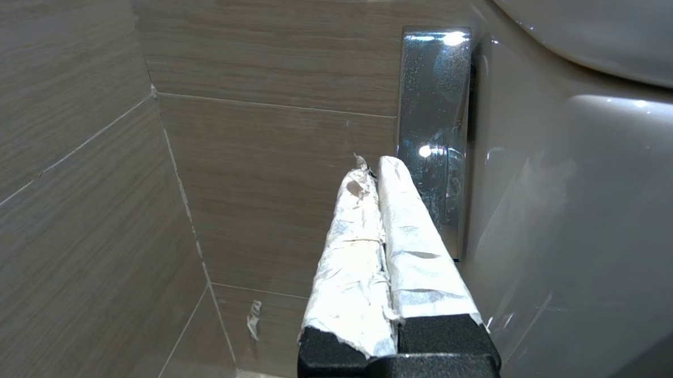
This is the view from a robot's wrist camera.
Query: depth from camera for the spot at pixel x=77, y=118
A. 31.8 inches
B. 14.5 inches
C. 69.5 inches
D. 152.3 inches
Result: B
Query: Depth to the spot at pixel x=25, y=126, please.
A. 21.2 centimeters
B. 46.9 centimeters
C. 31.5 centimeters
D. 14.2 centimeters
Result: C
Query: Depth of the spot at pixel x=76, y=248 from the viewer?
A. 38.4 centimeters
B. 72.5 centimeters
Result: A
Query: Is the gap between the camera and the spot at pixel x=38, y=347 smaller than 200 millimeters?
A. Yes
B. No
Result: B
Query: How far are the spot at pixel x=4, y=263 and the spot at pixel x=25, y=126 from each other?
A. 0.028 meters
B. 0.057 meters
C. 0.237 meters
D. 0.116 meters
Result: D
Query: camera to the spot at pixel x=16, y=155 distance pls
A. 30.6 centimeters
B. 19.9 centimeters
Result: A
